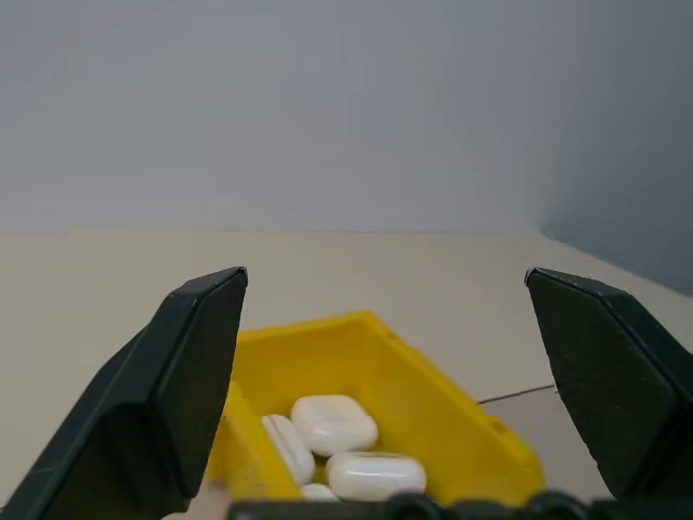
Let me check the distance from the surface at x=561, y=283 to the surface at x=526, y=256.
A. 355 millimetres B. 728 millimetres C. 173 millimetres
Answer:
B
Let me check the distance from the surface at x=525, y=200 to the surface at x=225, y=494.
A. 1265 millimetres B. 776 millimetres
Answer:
B
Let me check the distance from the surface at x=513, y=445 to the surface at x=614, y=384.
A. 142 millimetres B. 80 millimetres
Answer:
A
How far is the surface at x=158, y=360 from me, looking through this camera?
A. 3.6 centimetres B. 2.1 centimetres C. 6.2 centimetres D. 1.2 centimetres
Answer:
C
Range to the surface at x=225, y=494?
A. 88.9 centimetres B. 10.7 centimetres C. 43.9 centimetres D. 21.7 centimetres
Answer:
D
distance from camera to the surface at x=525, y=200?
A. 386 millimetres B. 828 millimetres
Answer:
B
